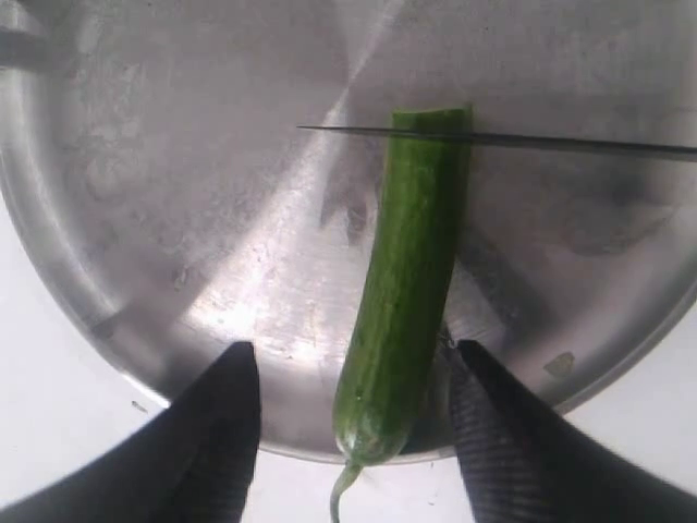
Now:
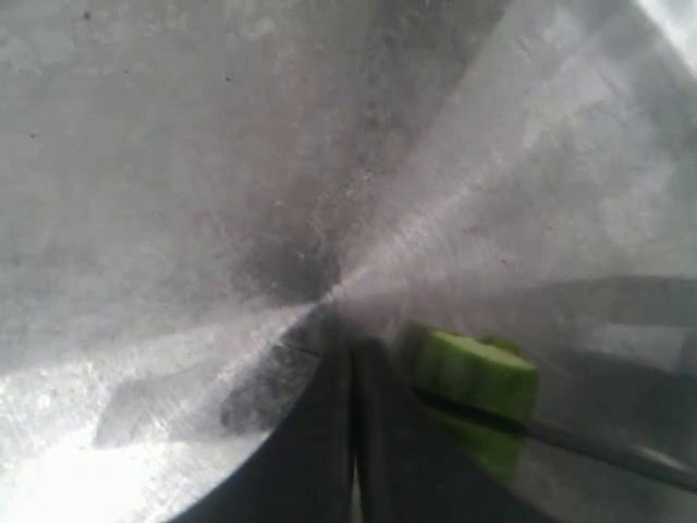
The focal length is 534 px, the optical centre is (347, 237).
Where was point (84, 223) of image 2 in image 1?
[195, 56]
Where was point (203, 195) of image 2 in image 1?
[264, 23]
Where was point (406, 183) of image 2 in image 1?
out of view
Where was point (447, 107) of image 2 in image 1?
out of view
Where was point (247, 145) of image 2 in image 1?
out of view
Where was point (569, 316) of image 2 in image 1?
[543, 63]
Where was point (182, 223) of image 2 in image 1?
[254, 45]
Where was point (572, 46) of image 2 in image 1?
out of view
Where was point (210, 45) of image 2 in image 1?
out of view
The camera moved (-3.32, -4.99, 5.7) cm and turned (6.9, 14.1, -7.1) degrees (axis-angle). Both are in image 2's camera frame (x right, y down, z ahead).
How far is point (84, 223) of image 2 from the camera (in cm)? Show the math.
Match in image 1: (195, 56)
Lens distortion: small
With the camera's turn undone = (195, 56) rotated by (-6.9, -14.1, 7.1) degrees = (71, 84)
Shift in y = 84 − 223 = -139 px
Pixels from centre = 84 − 237 = -153 px
Depth = (focal length × move down − pixels from centre × move ahead) ÷ shift = (534 × (-4.99) − (-153) × 5.7) ÷ (-139) = (-2664.66 − (-872.1)) ÷ (-139) = -1792.56 ÷ (-139) = 12.9 cm
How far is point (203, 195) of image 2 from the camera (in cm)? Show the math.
Match in image 1: (264, 23)
Lens distortion: small
With the camera's turn undone = (264, 23) rotated by (-6.9, -14.1, 7.1) degrees = (153, 67)
Shift in y = 67 − 195 = -128 px
Pixels from centre = 67 − 237 = -170 px
Depth = (focal length × move down − pixels from centre × move ahead) ÷ shift = (534 × (-4.99) − (-170) × 5.7) ÷ (-128) = (-2664.66 − (-969)) ÷ (-128) = -1695.66 ÷ (-128) = 13.2 cm
